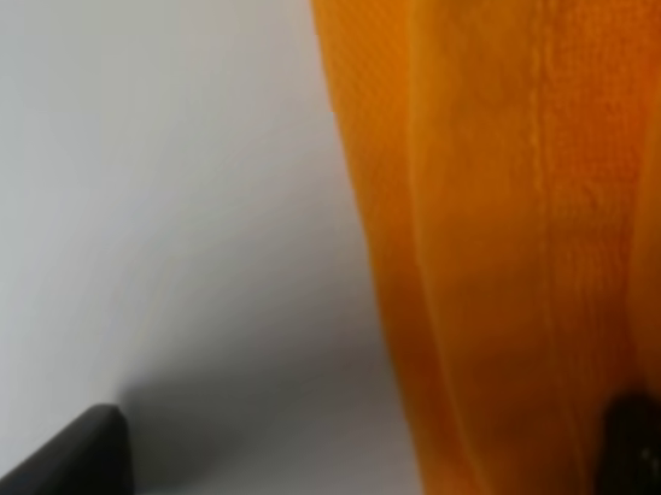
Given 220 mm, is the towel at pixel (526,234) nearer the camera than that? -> yep
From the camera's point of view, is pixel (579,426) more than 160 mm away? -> nope
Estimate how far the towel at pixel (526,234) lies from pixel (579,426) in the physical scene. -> 33 mm
